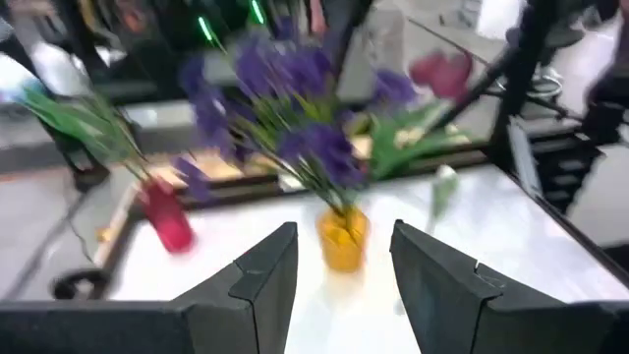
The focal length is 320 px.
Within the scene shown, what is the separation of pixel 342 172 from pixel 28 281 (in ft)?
6.669

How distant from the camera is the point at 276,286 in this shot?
7.3cm

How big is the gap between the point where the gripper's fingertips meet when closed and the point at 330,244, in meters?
0.337

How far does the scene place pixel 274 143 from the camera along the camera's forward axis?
25.7 cm

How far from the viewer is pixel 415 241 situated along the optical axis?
3.47 inches

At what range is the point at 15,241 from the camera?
1.800 metres

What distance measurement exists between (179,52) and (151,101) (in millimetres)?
512

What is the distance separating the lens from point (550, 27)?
1.609 feet

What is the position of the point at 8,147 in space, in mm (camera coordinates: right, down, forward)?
(-2634, -272, 2686)

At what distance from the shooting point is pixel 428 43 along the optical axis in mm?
4046

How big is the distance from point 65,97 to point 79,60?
596mm

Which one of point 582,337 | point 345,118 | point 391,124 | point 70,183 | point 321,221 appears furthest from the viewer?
point 70,183

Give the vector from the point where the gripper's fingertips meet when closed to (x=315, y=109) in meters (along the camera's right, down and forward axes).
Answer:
(-0.011, -0.075, 0.144)

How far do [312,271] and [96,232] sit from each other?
6.039 ft

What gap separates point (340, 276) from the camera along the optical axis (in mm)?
467

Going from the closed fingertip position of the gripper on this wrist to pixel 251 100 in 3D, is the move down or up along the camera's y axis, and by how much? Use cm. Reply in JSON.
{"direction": "up", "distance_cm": 7.9}

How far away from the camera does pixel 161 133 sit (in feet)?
8.477

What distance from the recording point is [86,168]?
2184 millimetres

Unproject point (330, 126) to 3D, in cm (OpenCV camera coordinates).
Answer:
(1.0, -4.2, 24.7)

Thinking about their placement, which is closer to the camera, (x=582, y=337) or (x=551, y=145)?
(x=582, y=337)

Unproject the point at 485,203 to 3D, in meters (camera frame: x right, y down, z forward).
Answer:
(0.298, 0.041, 0.562)

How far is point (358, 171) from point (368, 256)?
0.280m

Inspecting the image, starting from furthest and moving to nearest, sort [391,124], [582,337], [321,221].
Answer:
[321,221] → [391,124] → [582,337]

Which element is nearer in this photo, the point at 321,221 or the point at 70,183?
the point at 321,221

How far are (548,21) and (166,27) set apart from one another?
545mm

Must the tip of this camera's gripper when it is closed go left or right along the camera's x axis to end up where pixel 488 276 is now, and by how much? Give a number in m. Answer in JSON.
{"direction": "right", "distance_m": 0.026}

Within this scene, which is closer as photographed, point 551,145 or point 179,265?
point 179,265
